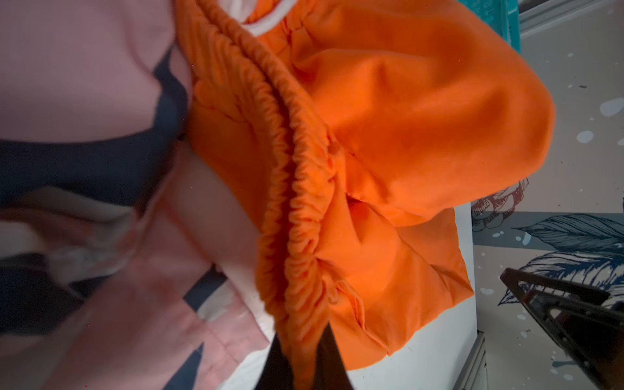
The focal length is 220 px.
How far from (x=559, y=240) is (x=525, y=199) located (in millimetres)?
100

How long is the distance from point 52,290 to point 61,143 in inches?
1.88

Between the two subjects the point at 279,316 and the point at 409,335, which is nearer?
the point at 279,316

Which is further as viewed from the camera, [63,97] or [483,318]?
[483,318]

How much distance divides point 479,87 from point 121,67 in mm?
152

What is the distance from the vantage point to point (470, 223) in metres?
0.540

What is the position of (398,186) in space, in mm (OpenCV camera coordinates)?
(53, -3, 129)

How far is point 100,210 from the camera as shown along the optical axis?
7.9 centimetres

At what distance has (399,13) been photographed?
0.126 meters

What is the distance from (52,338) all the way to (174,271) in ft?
0.128

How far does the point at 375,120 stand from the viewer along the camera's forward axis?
0.124 m

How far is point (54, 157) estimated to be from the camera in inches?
2.50

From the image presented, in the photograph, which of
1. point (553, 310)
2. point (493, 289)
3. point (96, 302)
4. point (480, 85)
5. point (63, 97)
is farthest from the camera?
point (493, 289)

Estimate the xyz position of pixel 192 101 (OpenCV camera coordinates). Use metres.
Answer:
(-0.053, -0.038, 0.099)

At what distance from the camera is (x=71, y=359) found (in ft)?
0.252

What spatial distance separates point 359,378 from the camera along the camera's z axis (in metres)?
0.201

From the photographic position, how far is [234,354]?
12.2 cm
